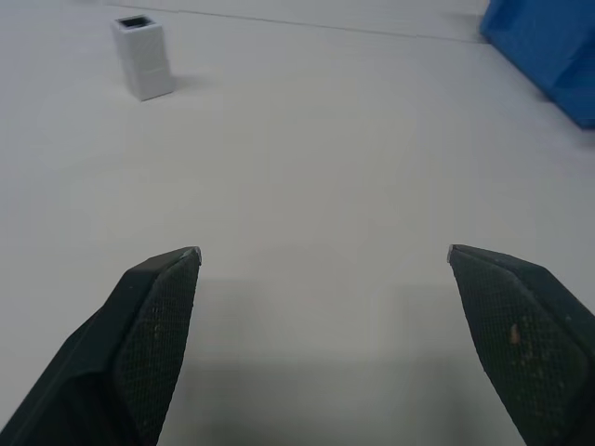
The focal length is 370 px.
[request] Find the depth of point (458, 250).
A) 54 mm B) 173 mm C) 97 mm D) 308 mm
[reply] C
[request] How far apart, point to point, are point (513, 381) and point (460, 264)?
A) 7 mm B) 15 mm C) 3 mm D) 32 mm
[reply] D
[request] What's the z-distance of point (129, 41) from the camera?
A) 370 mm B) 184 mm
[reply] B
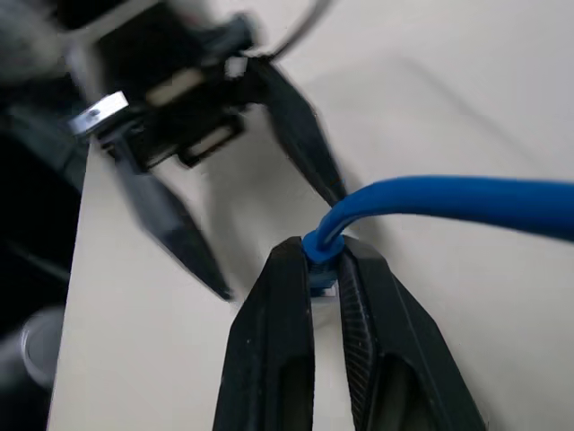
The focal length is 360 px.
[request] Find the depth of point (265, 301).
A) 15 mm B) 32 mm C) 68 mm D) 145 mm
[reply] C
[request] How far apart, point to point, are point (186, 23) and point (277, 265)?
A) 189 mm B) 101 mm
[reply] B
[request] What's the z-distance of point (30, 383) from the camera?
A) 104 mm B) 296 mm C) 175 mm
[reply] B
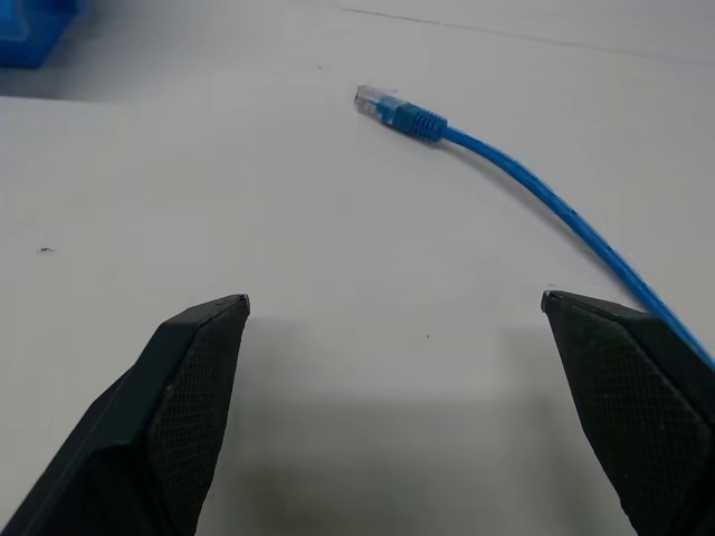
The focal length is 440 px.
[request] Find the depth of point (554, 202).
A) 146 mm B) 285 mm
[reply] A
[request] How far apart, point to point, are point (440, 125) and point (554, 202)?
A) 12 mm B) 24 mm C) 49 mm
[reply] C
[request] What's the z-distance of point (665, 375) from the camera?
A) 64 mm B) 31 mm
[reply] A
